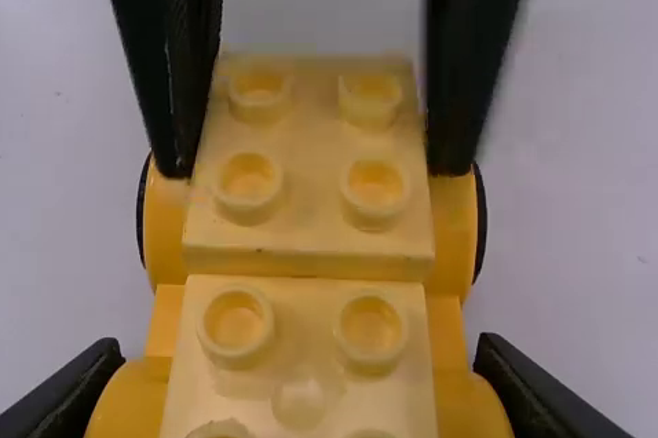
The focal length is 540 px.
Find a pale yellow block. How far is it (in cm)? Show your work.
Position in the image: (284, 376)
Opposite edges: (170, 384), (432, 384)
Size in the image = 432 - 170 = 262 px
Physical size ≈ 3.1 cm
Depth = focal length * physical size / size in the image = 540 * 3.1 / 262 = 6.4 cm
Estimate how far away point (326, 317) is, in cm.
6.7
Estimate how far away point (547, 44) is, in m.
0.154
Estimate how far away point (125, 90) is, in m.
0.147
